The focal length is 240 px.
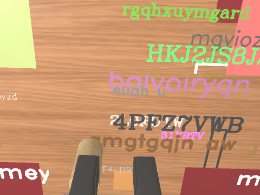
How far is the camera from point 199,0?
154 mm

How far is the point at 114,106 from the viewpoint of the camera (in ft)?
0.60

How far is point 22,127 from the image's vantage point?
0.19m

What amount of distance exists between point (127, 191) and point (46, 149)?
0.08 meters

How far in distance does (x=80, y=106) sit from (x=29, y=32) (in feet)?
0.21

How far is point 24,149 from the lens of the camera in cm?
19.7

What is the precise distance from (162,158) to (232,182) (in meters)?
0.07

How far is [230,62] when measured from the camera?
0.17 meters

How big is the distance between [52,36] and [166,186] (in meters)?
0.16

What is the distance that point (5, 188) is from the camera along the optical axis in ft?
0.70

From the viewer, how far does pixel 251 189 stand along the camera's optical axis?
225 mm

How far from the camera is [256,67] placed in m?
0.17

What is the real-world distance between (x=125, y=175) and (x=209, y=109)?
9.3cm

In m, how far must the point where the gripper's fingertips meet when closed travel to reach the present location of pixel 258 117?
0.12

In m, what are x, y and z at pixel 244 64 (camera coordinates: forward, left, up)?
(0.173, -0.081, 0.023)

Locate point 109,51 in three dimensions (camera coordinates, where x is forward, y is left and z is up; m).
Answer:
(0.165, 0.014, 0.032)

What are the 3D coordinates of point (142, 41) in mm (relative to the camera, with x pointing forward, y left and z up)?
(163, -8, 38)

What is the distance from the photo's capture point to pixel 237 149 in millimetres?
205

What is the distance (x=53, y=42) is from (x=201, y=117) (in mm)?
124
